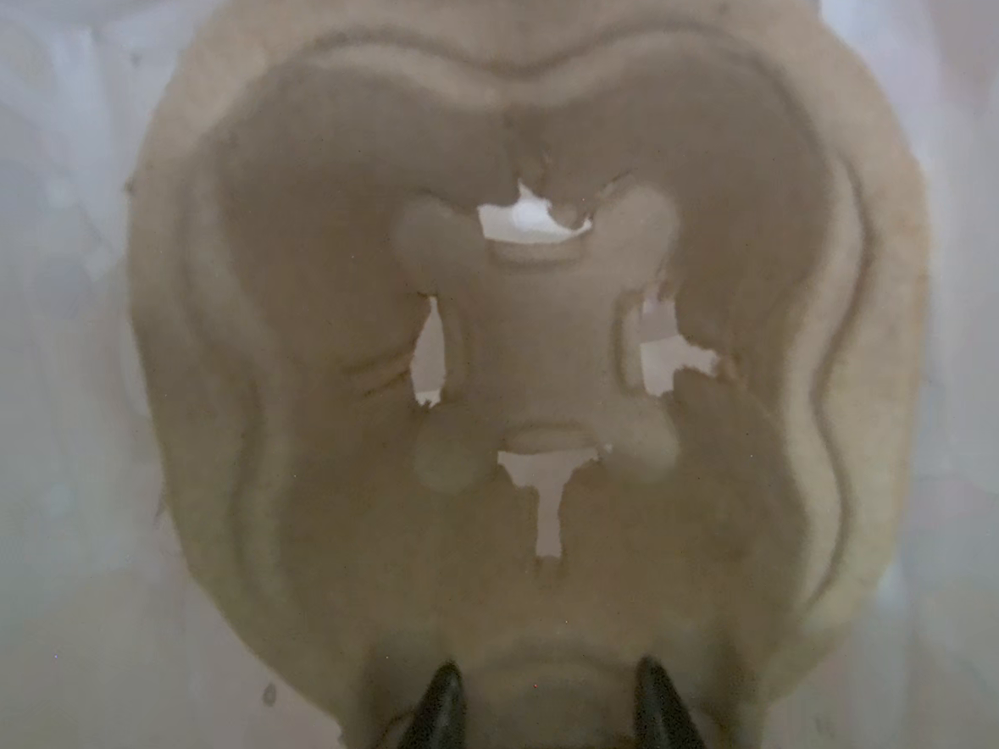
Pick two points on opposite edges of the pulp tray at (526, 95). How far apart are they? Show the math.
True size ≈ 11.0 cm
Edges: (146, 386), (918, 386)
Size in pixels = 918 - 146 = 772 px
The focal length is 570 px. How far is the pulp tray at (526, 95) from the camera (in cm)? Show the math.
Depth = focal length × true size / size in pixels = 570 × 11.0 / 772 = 8.1 cm
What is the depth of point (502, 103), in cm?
8.0
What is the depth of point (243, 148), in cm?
8.0
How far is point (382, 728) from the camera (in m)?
0.095
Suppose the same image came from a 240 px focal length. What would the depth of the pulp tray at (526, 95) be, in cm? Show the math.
Depth = focal length × true size / size in pixels = 240 × 11.0 / 772 = 3.4 cm
